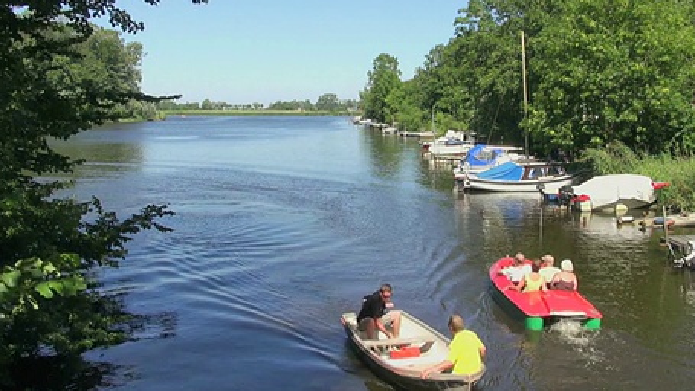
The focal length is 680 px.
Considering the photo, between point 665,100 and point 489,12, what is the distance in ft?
127

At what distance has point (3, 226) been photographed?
7.75 m

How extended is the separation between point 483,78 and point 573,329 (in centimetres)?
4829

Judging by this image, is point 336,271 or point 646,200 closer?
point 336,271

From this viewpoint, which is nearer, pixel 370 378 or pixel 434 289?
pixel 370 378

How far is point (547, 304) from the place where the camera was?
621 inches

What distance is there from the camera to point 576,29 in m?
37.2

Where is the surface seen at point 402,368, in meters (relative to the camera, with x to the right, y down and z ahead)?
(1.03, 3.23, 12.67)

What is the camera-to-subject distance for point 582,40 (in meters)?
36.3

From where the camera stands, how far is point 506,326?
16314mm

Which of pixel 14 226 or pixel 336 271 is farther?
pixel 336 271

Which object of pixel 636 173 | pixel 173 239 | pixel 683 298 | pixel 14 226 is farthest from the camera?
pixel 636 173

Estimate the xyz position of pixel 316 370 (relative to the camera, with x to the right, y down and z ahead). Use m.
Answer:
(-0.62, 3.64, 14.30)

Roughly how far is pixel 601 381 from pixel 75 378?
33.2 ft

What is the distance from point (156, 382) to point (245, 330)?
11.5 ft

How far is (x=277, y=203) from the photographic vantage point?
37029mm

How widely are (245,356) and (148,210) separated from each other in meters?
5.69

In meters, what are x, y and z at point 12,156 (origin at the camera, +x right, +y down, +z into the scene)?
(-3.71, -0.43, 7.92)

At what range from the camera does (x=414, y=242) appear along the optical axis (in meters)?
26.8

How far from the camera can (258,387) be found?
531 inches

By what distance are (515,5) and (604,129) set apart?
31270mm

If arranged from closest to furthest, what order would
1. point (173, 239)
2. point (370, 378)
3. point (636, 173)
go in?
point (370, 378)
point (173, 239)
point (636, 173)

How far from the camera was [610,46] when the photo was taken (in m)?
35.2
